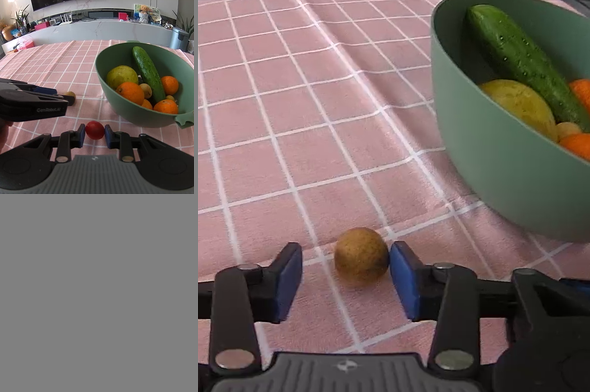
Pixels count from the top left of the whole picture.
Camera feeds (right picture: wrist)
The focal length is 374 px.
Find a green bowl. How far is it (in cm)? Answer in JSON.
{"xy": [520, 172], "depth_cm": 15.0}
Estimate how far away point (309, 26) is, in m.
0.341
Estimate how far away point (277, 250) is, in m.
0.179
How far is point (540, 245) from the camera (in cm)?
18.8
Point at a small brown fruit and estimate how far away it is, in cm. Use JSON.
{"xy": [361, 262], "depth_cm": 15.9}
